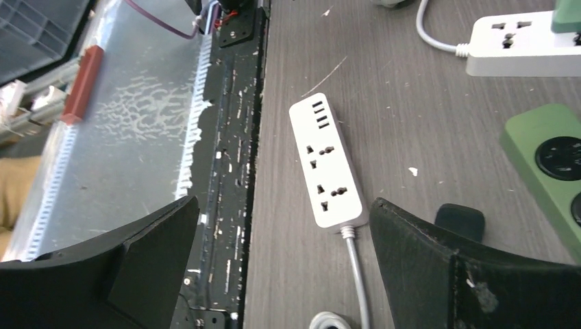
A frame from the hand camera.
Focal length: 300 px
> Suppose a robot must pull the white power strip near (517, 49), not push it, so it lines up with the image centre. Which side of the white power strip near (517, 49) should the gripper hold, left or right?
Left
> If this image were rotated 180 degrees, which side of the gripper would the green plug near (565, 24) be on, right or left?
Left
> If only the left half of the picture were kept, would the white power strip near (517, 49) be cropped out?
Yes
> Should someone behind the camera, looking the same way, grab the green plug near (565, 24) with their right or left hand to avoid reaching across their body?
Right
